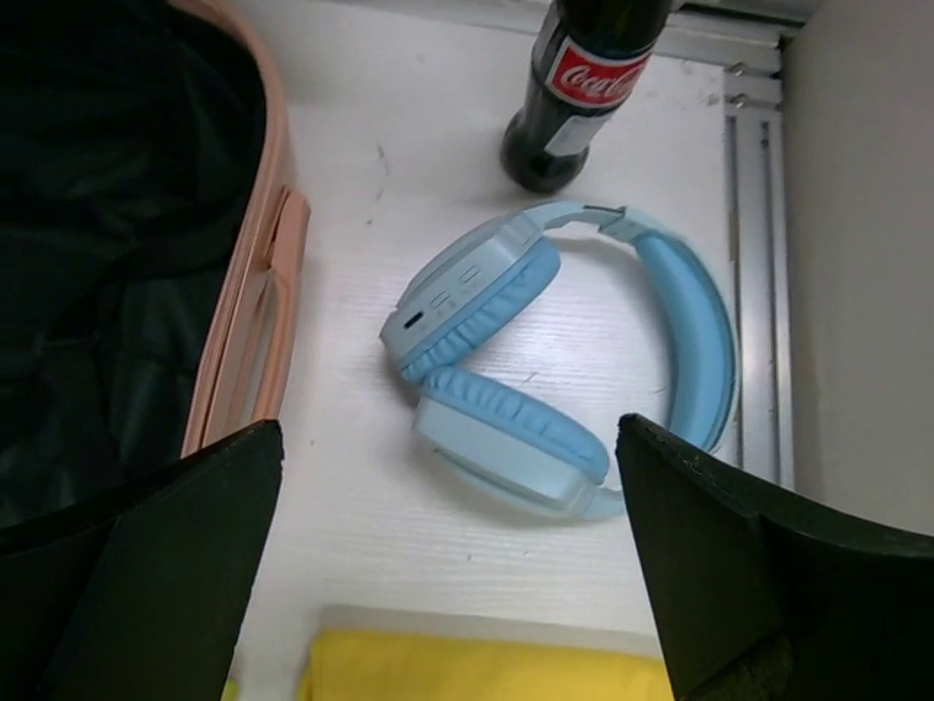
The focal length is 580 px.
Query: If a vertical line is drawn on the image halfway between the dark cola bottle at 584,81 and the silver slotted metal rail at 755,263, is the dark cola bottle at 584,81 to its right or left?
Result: left
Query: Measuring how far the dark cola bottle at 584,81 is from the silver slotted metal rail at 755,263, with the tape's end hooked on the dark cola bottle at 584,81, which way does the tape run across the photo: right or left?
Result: right
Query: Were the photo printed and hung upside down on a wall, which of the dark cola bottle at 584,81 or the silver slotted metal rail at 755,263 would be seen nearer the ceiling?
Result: the silver slotted metal rail
